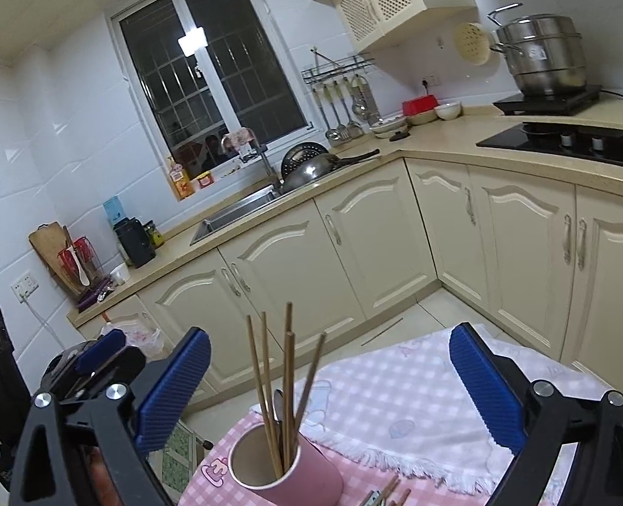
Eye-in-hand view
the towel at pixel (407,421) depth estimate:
0.308 meters
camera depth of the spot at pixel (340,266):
1.309 meters
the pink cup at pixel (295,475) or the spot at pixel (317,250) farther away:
The spot at pixel (317,250)
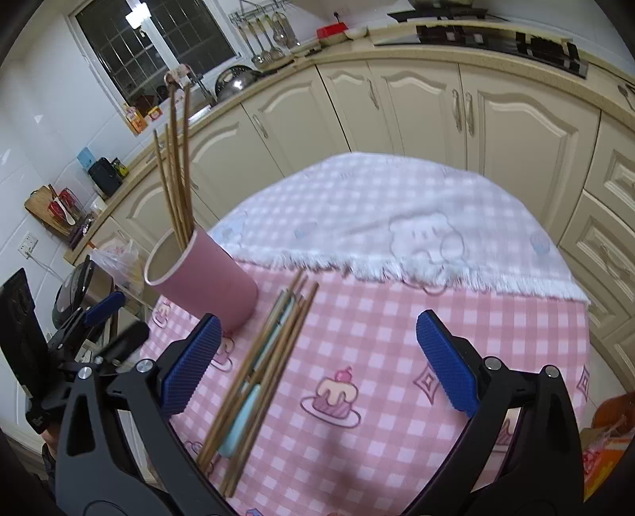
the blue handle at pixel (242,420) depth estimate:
0.177 meters
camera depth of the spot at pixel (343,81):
0.951 meters
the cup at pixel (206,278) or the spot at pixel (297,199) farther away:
The spot at pixel (297,199)
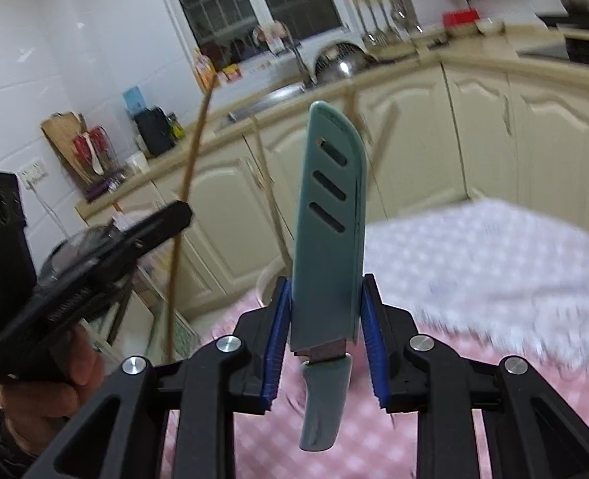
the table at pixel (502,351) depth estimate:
0.227 meters
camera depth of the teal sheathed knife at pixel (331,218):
0.113 meters
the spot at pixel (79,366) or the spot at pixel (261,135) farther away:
The spot at pixel (261,135)
